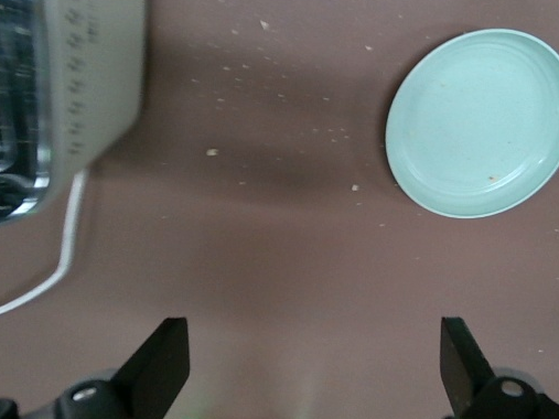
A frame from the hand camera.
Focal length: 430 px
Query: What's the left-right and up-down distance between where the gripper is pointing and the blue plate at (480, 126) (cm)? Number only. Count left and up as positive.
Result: (-15, 8)
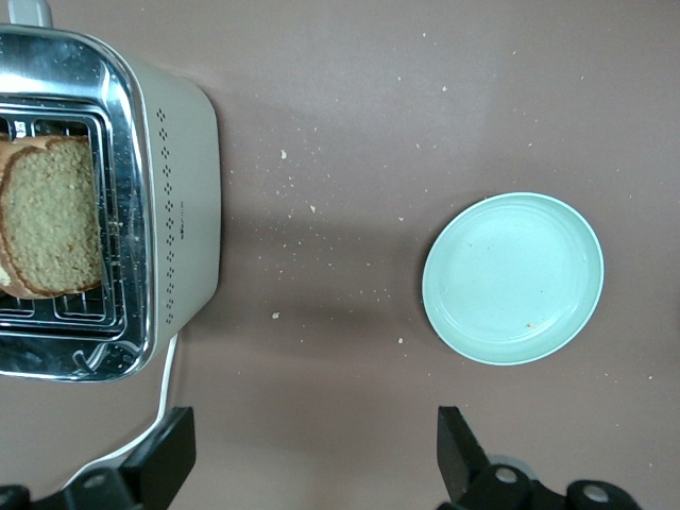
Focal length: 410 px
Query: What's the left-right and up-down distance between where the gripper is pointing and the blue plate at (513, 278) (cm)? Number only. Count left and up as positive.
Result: (-20, 1)
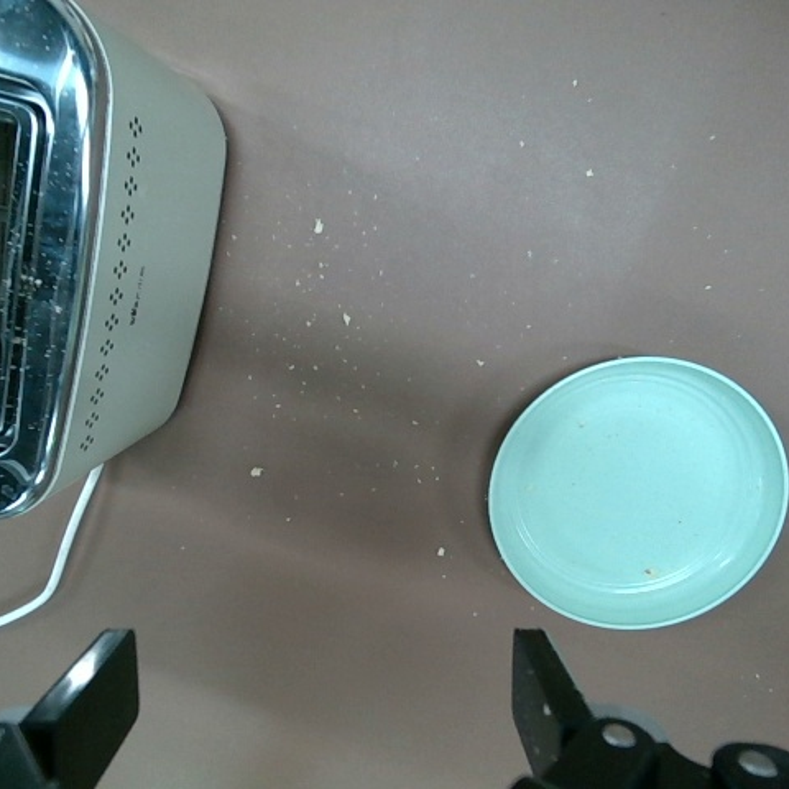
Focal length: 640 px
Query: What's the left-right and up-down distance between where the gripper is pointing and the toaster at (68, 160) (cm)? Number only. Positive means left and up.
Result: (11, 15)
